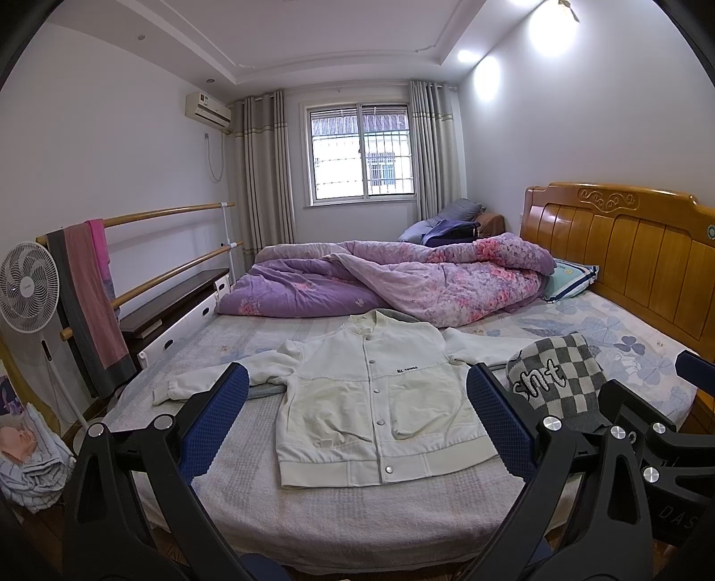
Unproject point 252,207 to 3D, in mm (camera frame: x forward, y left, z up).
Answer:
(3136, 1286, 1016)

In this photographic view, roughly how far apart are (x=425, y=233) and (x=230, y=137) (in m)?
2.70

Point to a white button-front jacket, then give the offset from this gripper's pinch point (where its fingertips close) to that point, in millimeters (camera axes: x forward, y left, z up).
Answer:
(376, 402), offset (450, -47, -222)

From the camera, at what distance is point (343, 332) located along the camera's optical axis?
2.901 feet

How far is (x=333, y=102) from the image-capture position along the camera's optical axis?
9.258 ft

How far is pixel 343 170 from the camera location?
3.22 metres

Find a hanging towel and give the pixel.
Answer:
(90, 304)

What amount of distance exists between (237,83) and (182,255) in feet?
6.47

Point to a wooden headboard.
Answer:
(626, 259)

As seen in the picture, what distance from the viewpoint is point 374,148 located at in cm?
310.3

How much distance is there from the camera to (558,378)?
1.462ft

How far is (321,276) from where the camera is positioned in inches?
51.76

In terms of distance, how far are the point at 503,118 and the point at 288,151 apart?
8.010 ft

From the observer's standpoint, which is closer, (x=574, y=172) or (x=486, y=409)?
(x=486, y=409)

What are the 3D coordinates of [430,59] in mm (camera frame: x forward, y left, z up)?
(2102, -814, 2504)

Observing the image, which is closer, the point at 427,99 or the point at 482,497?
the point at 482,497

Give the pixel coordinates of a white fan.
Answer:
(27, 286)

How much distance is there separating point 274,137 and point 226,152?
667 mm

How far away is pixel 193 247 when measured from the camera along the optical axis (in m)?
2.37

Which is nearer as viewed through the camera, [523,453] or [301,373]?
[523,453]

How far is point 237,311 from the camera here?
1116mm

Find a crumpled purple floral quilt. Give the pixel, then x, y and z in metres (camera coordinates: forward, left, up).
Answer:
(402, 286), at (1.065, -0.186, 0.010)
